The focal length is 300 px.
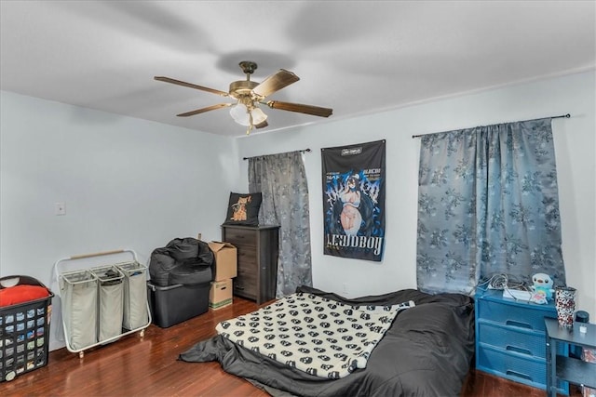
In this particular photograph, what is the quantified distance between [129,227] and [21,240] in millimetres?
945

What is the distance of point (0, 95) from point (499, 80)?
4.20 m

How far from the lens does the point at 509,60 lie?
2.12 meters

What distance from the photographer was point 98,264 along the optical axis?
3238mm

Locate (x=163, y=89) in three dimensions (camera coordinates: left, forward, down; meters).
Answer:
(1.17, 2.64, -0.95)

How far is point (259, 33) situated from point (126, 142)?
8.09 ft

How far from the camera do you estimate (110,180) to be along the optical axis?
333cm

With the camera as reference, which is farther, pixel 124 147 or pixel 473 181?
pixel 124 147

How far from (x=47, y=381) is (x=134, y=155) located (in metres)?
2.26

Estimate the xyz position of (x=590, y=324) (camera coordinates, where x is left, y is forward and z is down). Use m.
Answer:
(-2.09, 2.17, 0.90)

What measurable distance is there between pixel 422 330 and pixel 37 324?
3.07 meters

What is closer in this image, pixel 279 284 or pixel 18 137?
pixel 18 137

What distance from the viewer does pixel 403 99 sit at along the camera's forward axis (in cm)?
296

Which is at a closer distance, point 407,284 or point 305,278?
point 407,284

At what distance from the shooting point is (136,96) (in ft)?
9.19

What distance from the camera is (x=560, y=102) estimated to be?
239 cm

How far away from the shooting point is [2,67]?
216cm

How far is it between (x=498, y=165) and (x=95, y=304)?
3.79m

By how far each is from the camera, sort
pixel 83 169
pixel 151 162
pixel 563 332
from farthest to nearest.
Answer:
pixel 151 162, pixel 83 169, pixel 563 332

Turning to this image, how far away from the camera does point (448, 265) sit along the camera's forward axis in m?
2.84

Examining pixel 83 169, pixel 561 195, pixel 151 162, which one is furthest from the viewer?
pixel 151 162

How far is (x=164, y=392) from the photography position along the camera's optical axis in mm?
2154

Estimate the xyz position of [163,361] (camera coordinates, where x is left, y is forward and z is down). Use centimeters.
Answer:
(115, 259, 139)
